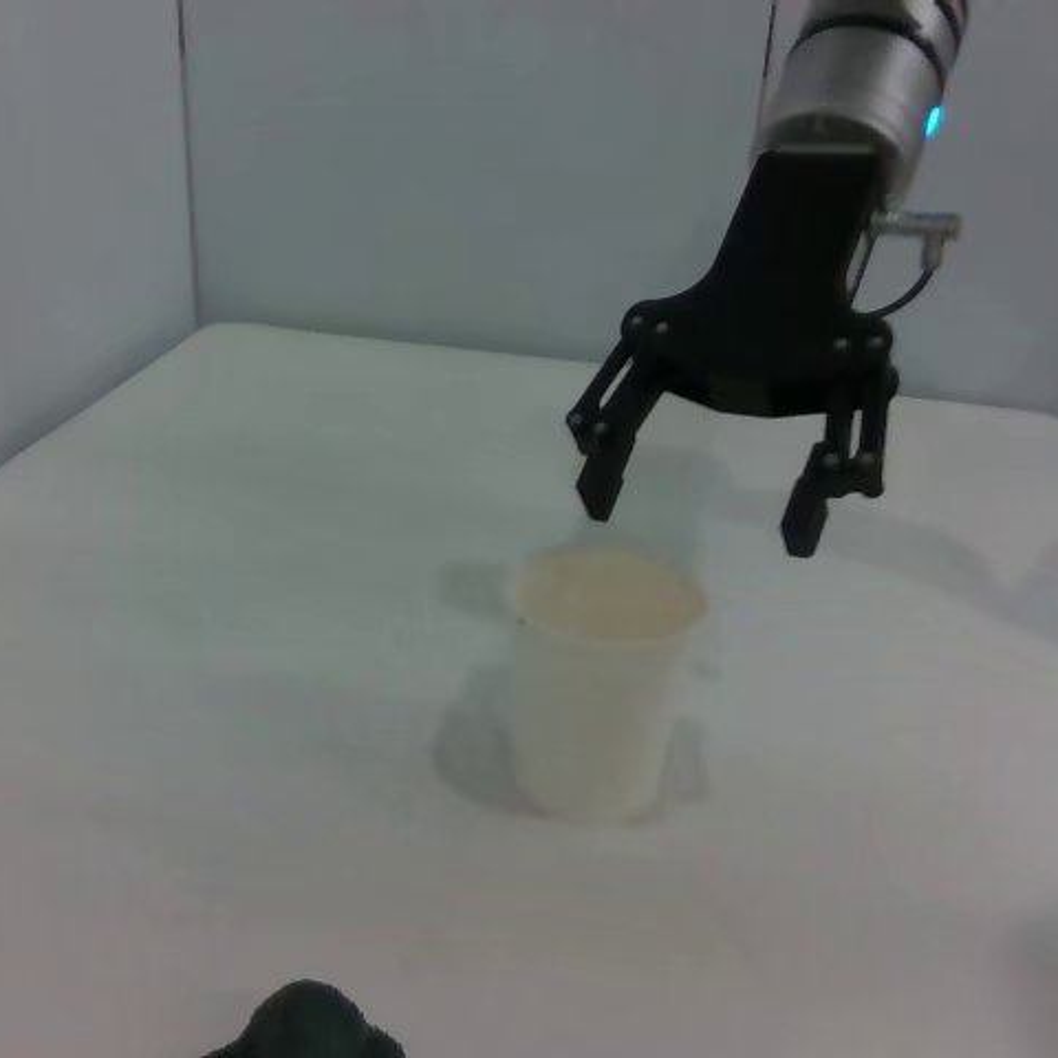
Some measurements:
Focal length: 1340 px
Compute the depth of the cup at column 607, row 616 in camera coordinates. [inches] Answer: Depth: 19.0 inches.
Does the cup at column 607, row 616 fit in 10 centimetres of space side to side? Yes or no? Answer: yes
